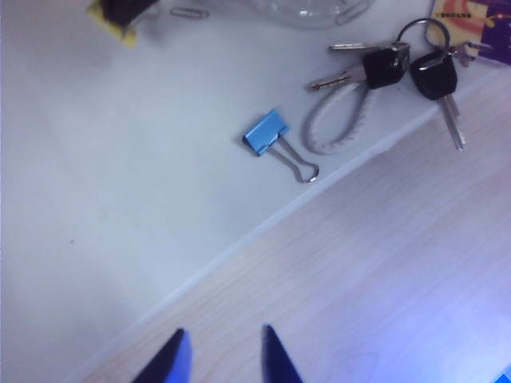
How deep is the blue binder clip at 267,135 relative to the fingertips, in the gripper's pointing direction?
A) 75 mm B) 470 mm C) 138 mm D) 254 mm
C)
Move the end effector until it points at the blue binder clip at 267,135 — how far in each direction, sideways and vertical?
right: 11 mm, up: 6 mm
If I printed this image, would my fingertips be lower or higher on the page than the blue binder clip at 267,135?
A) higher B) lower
B)
